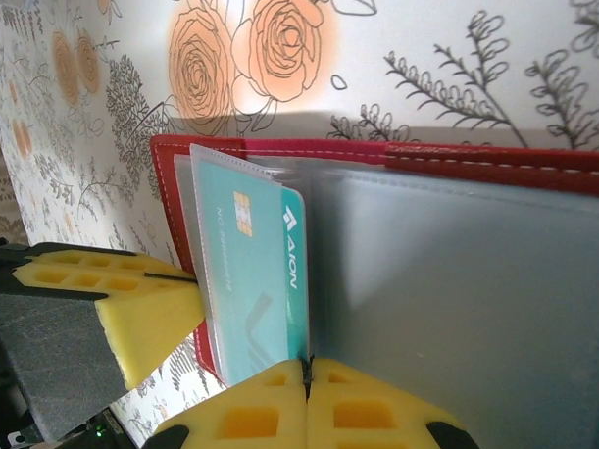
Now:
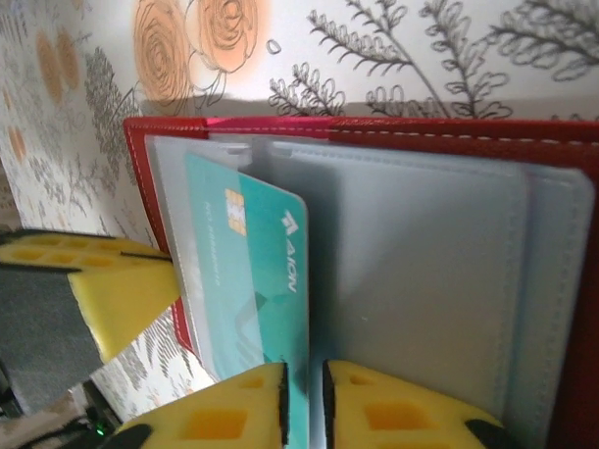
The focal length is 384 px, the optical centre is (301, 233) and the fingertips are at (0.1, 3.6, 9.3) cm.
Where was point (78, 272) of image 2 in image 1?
[105, 297]
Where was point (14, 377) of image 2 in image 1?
[35, 404]
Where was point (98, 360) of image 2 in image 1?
[122, 387]
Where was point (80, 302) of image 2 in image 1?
[107, 329]
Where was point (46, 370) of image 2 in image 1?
[69, 396]
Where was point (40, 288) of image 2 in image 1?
[66, 314]
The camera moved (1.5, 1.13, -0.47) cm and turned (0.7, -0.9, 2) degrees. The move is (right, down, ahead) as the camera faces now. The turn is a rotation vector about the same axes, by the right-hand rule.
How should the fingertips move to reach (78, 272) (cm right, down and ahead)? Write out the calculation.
Match in image 1: (105, 297)
Lens distortion: small
With the camera's turn undone = (105, 297) rotated by (-0.7, 0.9, -2) degrees = (115, 308)
Shift in x = 115 − 78 = 37 px
Pixels from centre = 115 − 301 = -186 px
Depth = (focal length × move right − pixels from centre × move ahead) / shift = (384 × 1.5 − (-186) × (-0.47)) / 37 = (576 − 87.42) / 37 = 488.58 / 37 = 13.2 cm
Right of the camera = (x − centre x) × depth / focal length = (78 − 301) × 13.2 / 384 = -7.7 cm
Down from the camera = (y − centre y) × depth / focal length = (272 − 233) × 13.2 / 384 = 1.3 cm
Offset = (right, down, depth) − fingertips = (-7.7, 1.3, 13.2) − (0.1, 3.6, 9.3) = (-7.8, -2.3, 3.9) cm
Between the fingers? no
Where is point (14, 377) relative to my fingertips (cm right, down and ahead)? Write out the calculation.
Match in image 1: (35, 404)
Lens distortion: small
With the camera's turn undone = (35, 404) rotated by (-0.7, 0.9, -2) degrees = (49, 417)
Shift in y = 417 − 377 = 40 px
Pixels from centre = 417 − 233 = 184 px
Depth = (focal length × move down − pixels from centre × move ahead) / shift = (384 × 1.13 − 184 × (-0.47)) / 40 = (433.92 − (-86.48)) / 40 = 520.4 / 40 = 13.0 cm
Right of the camera ≈ -9.9 cm
Down from the camera ≈ 5.0 cm
Offset = (right, down, depth) − fingertips = (-9.9, 5.0, 13.0) − (0.1, 3.6, 9.3) = (-10.0, 1.4, 3.7) cm
Between the fingers? no
